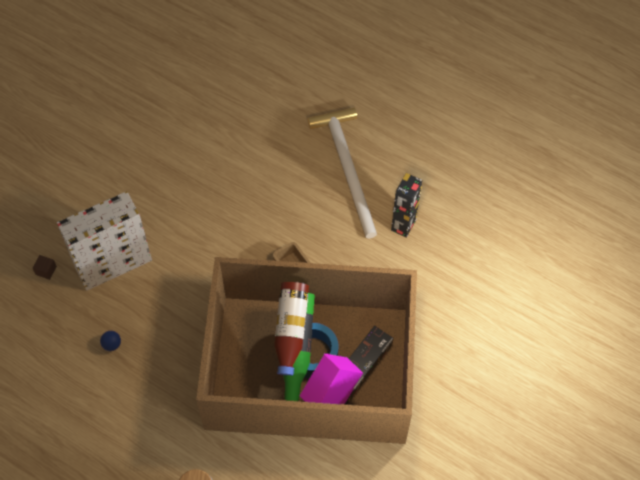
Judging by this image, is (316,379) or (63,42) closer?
(316,379)

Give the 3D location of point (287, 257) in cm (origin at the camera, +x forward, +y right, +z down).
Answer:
(245.9, -7.0, 3.7)

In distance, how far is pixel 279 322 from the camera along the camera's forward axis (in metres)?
2.200

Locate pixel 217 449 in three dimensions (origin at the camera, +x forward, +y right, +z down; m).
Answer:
(2.260, -0.202, 0.412)

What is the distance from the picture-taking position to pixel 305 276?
229.4 centimetres

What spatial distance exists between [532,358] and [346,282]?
1.366 ft

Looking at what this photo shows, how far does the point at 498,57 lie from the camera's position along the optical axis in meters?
2.715

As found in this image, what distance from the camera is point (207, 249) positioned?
2.471 m

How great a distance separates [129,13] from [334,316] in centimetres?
94.1

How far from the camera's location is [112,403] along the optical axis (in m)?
2.305

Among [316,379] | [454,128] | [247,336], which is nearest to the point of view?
[316,379]

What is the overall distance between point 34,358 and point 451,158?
3.296 feet

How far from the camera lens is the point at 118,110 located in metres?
2.641

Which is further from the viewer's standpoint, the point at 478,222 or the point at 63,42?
the point at 63,42

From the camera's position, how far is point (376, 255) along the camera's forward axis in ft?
8.087

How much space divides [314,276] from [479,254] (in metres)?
0.397

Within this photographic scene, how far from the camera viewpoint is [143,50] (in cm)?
272.2

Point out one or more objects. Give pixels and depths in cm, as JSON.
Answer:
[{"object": "hammer", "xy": [346, 161], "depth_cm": 254.7}, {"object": "box", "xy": [105, 240], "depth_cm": 229.7}]
